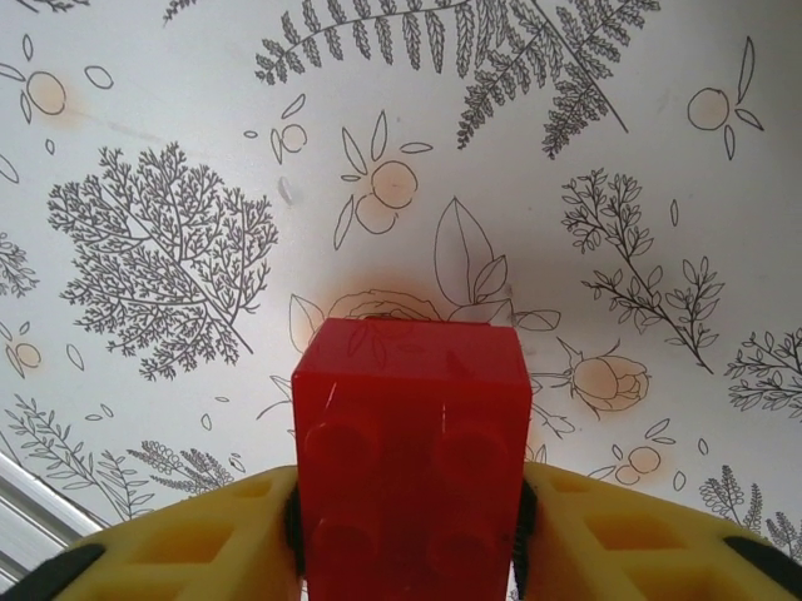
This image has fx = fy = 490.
Operator: How far are the tips of the gripper jaws from the red lego brick at pixel (410,410)?
Robot: 2.9 centimeters
